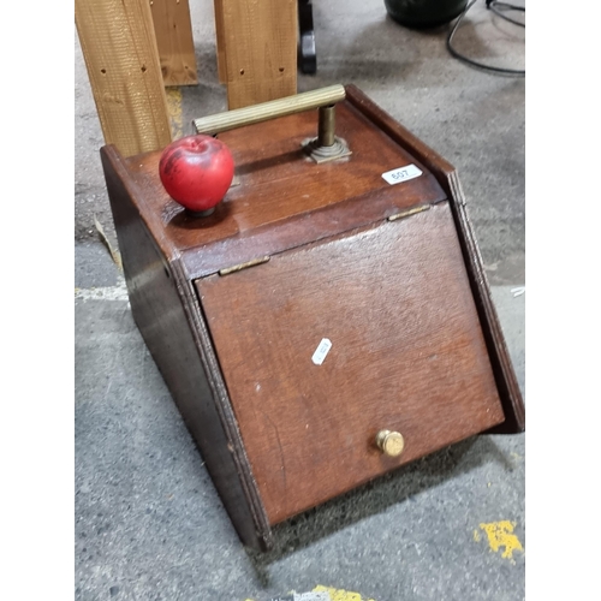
The true length of the metal hinge at (243, 266), not its pixel size, is 2 inches.
From the image, the width of the hinged front flap is estimated at 11 inches.
The red apple lies at roughly 38 inches from the camera.
A string stretched from the metal hinge at (243, 266) to the red apple at (196, 172) would measure 4 inches.
For the red apple, the width is 3 inches.
The camera is separated from the hinged front flap by 40 inches.
